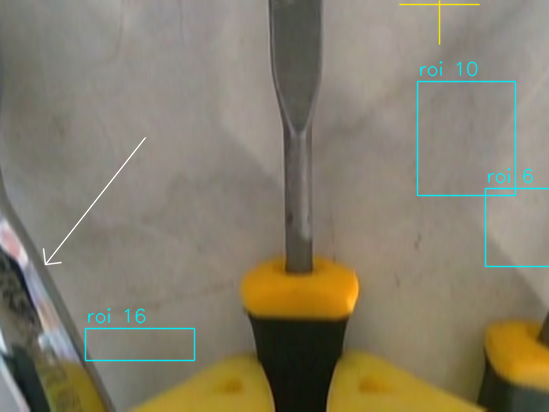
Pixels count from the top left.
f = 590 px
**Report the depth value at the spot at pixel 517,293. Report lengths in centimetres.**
9.0

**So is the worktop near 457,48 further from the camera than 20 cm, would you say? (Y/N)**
N.

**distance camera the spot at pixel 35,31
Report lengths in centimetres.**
8.8

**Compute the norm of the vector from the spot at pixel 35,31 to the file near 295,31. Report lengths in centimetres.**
4.0

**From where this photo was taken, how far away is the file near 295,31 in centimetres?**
8.1

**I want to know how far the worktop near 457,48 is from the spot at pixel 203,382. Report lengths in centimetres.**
5.8

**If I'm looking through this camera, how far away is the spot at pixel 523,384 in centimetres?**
8.1

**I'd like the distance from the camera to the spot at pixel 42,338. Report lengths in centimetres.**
8.7

